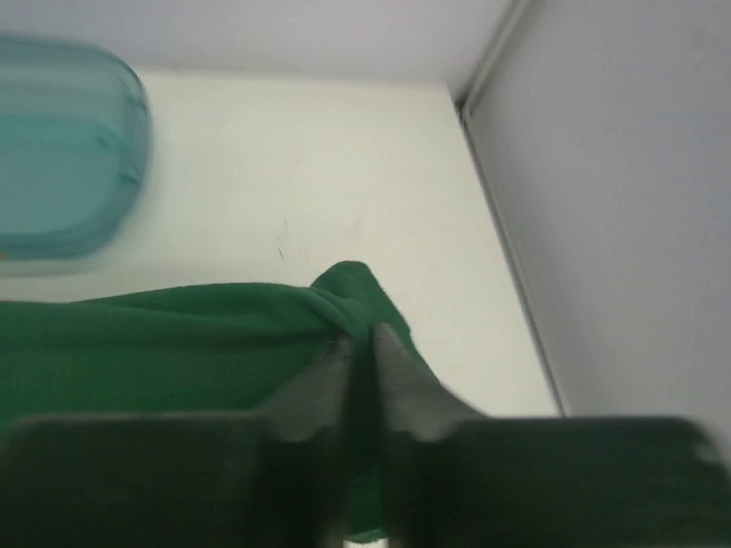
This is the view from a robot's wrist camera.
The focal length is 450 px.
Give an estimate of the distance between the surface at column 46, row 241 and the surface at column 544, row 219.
Around 56.0 cm.

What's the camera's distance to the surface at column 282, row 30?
Around 57.8 cm.

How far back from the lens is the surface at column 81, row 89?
About 51.4 cm.

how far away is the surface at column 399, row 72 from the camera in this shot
67.4 cm from the camera.

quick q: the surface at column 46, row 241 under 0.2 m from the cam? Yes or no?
no

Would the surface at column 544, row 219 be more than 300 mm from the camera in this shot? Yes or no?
yes

